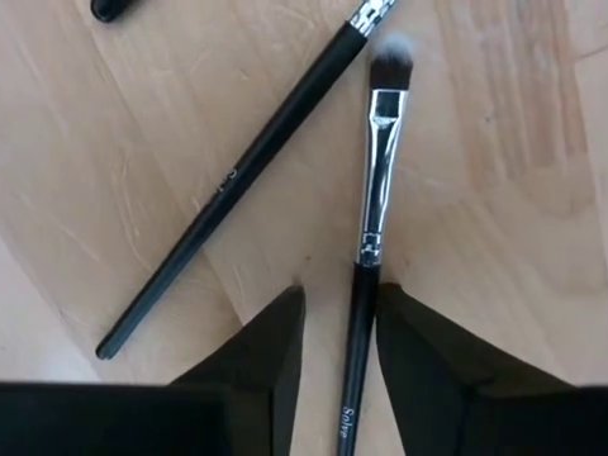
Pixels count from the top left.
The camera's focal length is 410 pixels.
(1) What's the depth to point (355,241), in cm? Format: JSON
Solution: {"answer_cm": 10.4}
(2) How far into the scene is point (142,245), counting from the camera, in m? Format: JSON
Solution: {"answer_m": 0.105}
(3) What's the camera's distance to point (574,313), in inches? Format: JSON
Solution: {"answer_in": 4.1}
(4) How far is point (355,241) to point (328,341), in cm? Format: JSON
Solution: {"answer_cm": 3.2}
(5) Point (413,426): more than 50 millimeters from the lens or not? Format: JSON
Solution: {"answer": true}
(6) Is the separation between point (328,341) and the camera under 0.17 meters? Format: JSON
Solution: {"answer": true}
